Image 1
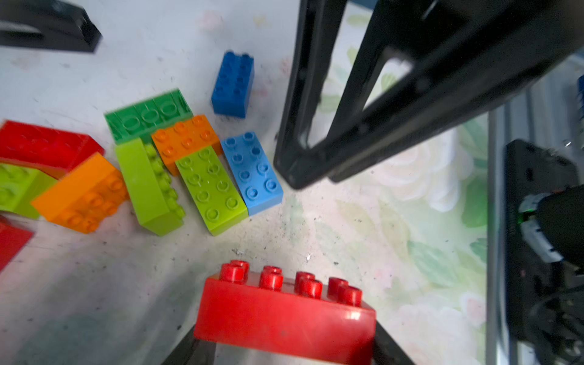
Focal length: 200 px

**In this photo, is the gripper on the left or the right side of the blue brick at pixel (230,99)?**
Right.

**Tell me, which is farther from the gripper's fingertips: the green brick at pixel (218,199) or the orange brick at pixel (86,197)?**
The orange brick.

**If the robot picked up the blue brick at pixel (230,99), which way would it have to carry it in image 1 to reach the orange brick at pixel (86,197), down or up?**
Down.

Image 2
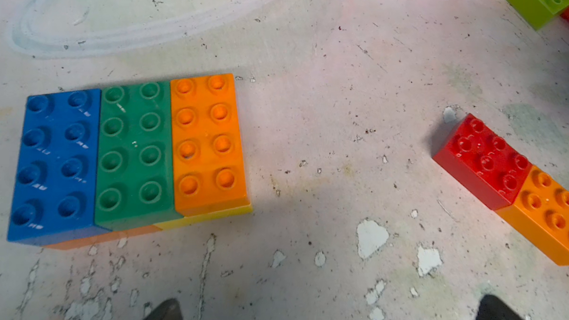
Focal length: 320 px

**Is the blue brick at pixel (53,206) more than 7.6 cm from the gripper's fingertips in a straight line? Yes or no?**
Yes.

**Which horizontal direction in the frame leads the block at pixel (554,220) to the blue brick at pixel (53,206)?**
Left.

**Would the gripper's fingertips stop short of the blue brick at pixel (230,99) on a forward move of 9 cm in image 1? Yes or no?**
Yes.

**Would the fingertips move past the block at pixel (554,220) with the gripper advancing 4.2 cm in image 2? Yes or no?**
No.

